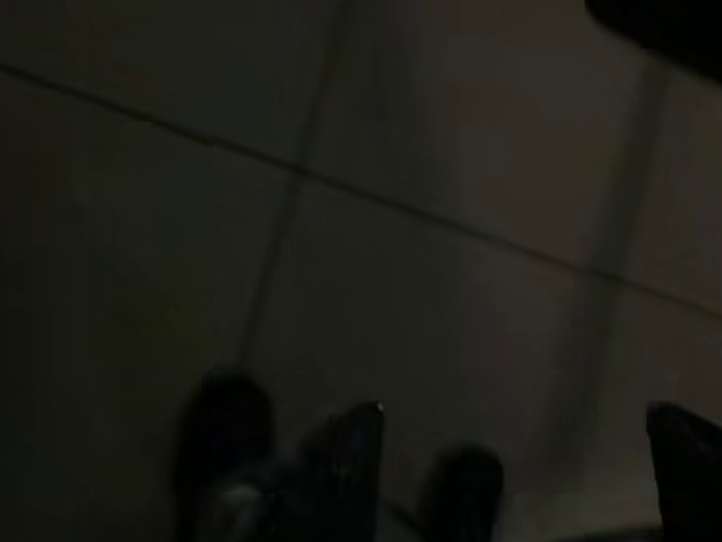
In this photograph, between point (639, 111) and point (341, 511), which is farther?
point (639, 111)

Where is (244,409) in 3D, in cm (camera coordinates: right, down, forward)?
(-8.7, 10.6, 59.9)

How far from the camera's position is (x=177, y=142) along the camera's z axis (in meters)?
0.60

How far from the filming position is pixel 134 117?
0.60 m

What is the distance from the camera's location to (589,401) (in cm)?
70.1

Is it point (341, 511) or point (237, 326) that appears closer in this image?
point (341, 511)

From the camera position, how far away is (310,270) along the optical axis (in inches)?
24.73

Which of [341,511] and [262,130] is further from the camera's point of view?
[262,130]

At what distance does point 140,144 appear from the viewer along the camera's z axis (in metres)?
0.60

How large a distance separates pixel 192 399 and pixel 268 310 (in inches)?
3.47

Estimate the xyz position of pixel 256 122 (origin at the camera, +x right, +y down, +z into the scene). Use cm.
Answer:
(-7.8, -11.2, 62.0)

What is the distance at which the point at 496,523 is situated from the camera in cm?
66.2

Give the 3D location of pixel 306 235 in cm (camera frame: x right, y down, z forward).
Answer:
(-4.1, -2.7, 62.8)

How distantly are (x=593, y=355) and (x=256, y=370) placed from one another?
31.0 centimetres

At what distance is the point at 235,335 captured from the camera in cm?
61.0

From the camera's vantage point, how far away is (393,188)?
65.1 cm

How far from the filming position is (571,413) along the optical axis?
2.279ft

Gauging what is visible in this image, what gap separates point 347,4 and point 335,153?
117mm

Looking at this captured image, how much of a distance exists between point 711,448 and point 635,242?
667 millimetres

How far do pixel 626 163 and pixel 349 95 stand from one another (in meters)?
0.27

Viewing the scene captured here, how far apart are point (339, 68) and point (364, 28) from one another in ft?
0.13
